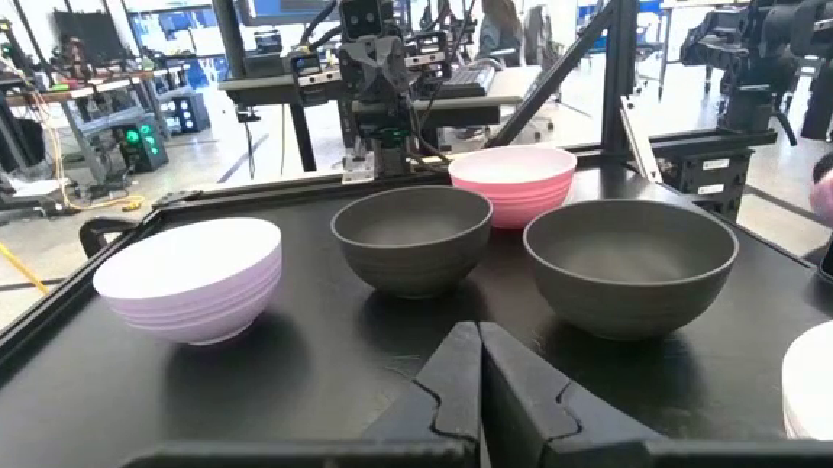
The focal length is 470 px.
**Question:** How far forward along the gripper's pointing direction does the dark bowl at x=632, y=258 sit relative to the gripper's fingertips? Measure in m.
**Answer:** 0.295 meters

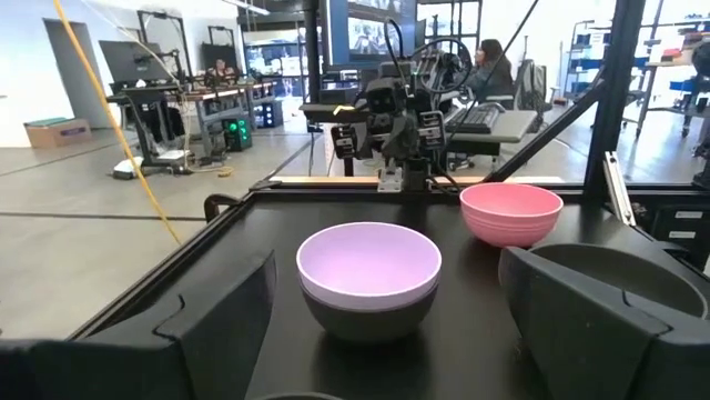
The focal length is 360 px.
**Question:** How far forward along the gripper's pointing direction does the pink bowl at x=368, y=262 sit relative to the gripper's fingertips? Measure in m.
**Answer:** 0.293 meters

